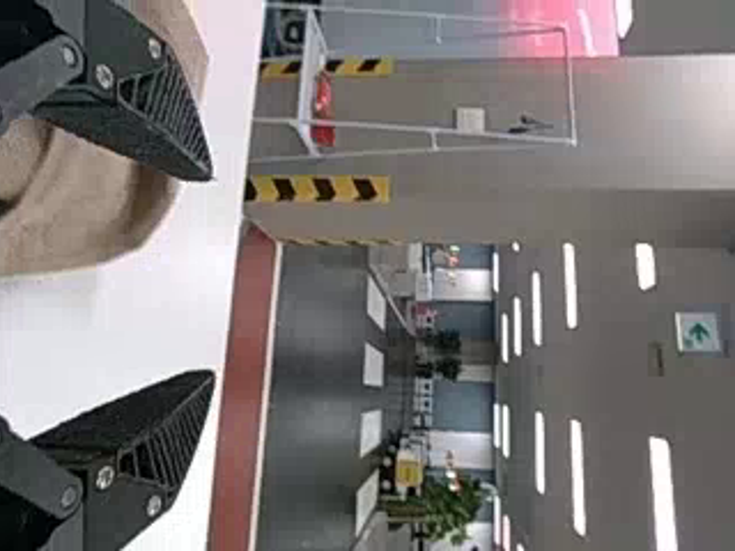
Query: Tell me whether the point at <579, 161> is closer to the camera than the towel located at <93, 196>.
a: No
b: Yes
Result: a: No
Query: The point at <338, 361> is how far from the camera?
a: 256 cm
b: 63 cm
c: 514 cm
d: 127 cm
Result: c: 514 cm
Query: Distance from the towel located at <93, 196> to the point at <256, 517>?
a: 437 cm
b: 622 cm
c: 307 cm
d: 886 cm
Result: c: 307 cm
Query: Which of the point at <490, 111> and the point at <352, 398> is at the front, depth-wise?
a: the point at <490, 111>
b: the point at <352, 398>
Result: a: the point at <490, 111>
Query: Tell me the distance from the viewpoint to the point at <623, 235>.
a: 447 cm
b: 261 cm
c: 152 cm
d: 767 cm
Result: b: 261 cm
